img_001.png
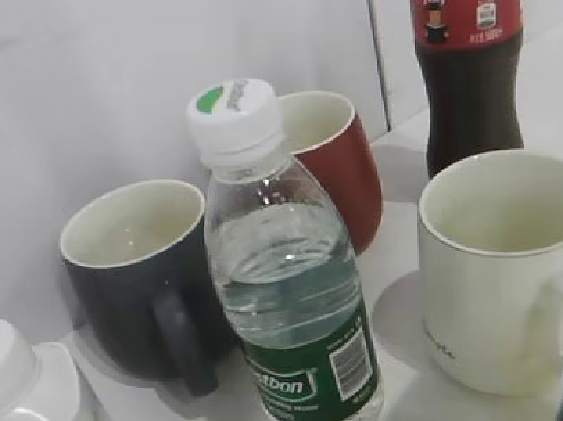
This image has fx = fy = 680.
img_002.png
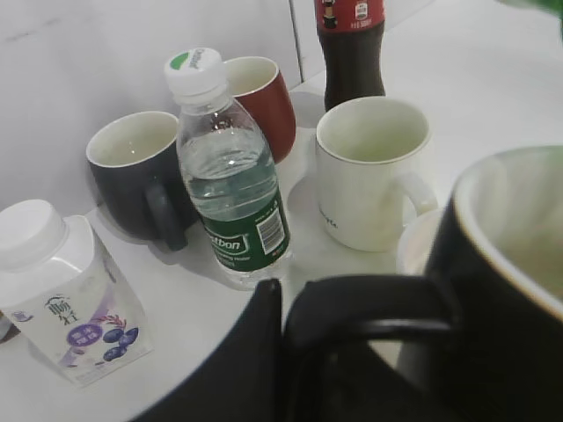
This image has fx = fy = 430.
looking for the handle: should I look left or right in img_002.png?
left

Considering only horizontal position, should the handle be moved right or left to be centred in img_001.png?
right

